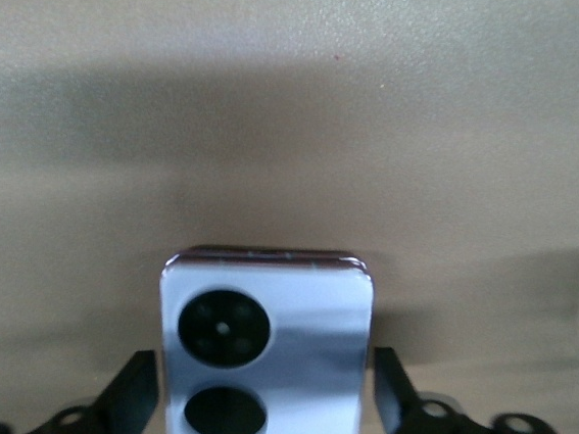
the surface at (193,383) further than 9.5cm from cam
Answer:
yes
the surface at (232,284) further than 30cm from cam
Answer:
no
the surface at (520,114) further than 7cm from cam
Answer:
yes
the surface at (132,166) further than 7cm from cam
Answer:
yes
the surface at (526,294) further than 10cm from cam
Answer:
yes
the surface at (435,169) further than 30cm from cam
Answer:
no
